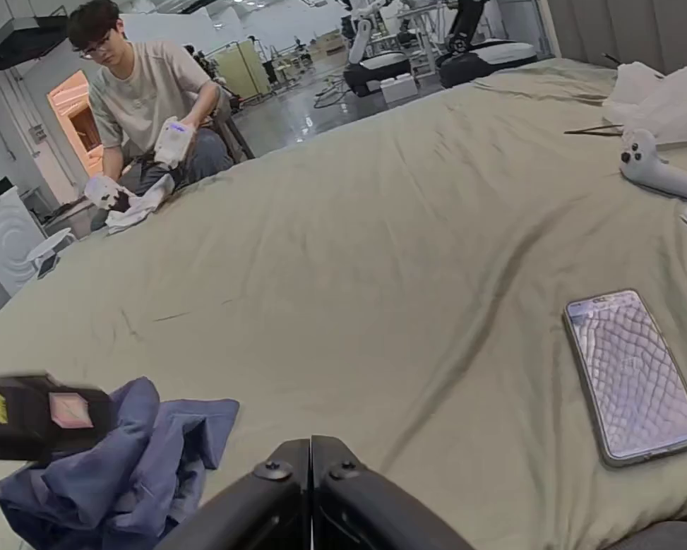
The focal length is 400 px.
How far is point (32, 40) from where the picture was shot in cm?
471.7

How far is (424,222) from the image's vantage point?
0.516 meters

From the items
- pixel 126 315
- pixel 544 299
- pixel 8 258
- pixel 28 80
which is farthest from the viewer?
pixel 28 80

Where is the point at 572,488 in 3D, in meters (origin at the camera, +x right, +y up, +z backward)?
(0.143, -0.131, -0.200)

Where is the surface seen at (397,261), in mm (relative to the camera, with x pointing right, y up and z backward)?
(63, 15, -465)

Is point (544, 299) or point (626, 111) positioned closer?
point (544, 299)

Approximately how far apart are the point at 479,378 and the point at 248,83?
23.084 feet

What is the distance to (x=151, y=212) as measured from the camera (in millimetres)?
1129

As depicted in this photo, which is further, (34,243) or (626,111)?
(34,243)

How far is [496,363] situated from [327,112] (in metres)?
4.146

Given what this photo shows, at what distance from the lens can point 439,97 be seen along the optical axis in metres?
1.027

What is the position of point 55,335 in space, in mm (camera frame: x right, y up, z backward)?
(-565, -123, -651)

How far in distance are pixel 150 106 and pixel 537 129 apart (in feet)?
4.683

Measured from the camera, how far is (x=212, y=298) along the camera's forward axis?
0.544 meters

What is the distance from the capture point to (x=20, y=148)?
574.1 centimetres

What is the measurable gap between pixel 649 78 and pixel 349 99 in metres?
4.007

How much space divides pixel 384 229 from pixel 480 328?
234mm

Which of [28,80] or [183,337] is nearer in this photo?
[183,337]

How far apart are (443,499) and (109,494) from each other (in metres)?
0.225

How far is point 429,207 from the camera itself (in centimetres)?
54.1

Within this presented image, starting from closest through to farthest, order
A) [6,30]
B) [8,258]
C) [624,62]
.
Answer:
[624,62], [8,258], [6,30]

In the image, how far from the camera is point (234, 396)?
37.3 centimetres

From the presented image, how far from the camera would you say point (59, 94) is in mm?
5731
